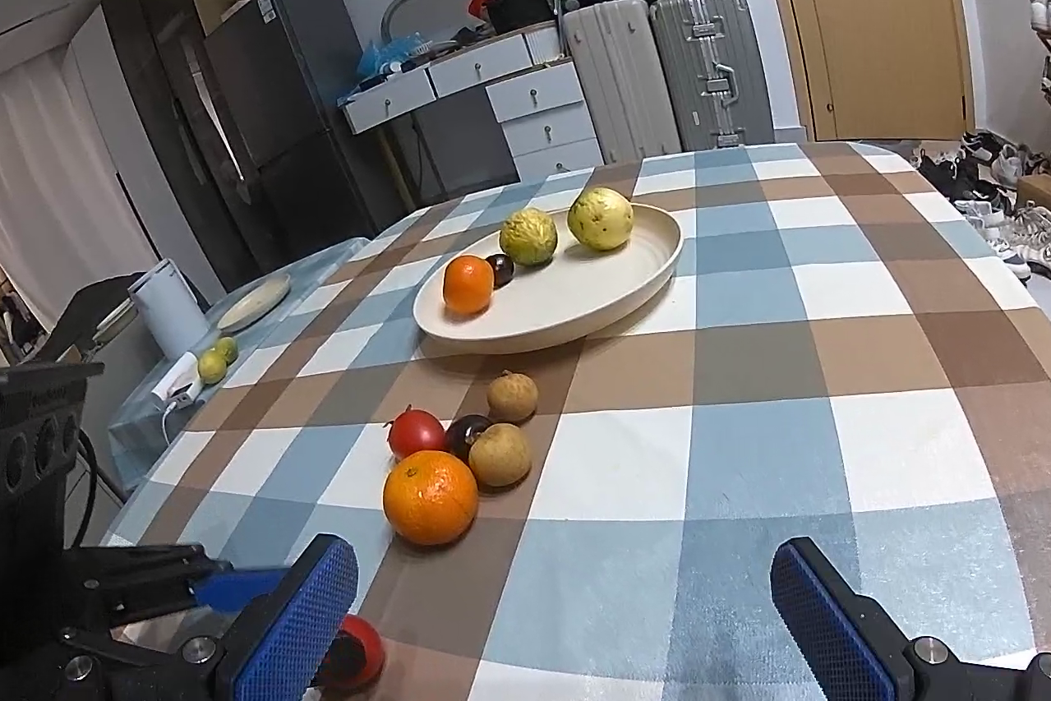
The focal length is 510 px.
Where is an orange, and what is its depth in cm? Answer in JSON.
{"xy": [428, 500], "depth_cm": 19.4}
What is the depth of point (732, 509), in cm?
18.4
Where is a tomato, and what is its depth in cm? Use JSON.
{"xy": [415, 430], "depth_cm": 24.1}
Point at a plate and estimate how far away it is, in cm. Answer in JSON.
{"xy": [274, 288], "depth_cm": 94.3}
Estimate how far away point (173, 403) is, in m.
0.685
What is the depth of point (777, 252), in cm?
32.0
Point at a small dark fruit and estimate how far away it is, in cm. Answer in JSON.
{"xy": [465, 430], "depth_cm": 23.4}
